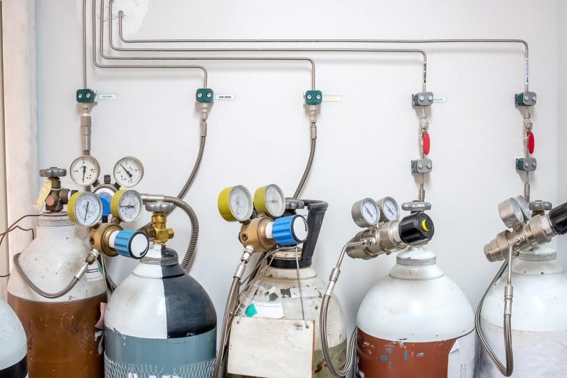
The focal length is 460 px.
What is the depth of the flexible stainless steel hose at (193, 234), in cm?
123.1
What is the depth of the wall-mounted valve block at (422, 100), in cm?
128.7
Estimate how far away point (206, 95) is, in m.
1.294
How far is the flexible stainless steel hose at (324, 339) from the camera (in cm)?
94.1
